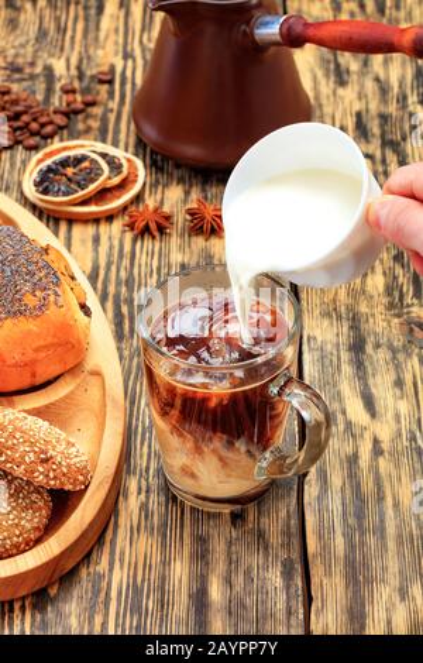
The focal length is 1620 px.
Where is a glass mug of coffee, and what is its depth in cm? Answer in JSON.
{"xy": [227, 387], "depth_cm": 74.9}
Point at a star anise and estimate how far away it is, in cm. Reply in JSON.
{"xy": [148, 220], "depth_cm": 96.8}
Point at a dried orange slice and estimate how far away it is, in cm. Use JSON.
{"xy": [99, 198], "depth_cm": 98.8}
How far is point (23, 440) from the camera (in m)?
0.767
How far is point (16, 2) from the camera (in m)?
1.155
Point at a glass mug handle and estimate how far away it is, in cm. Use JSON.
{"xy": [313, 428], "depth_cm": 76.3}
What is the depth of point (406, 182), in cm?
75.3
